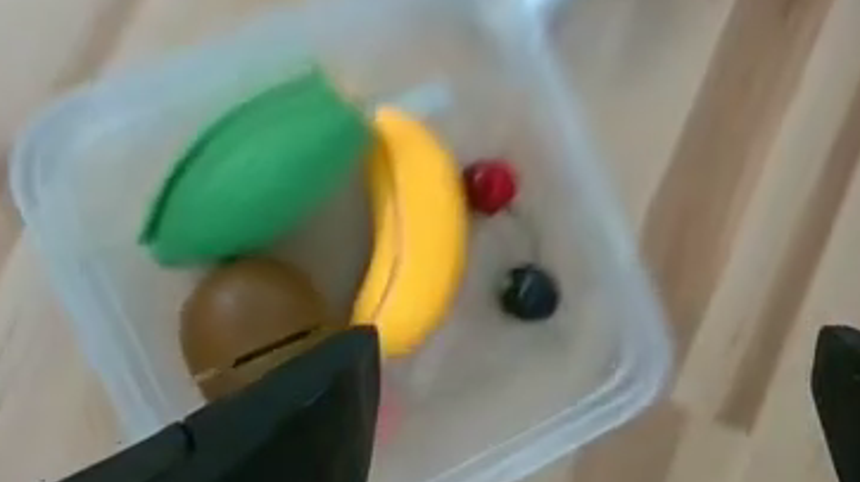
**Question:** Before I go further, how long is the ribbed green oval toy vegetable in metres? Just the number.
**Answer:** 0.087

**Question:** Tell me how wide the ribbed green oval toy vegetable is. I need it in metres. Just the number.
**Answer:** 0.044

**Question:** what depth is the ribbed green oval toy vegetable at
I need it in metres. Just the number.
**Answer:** 0.258

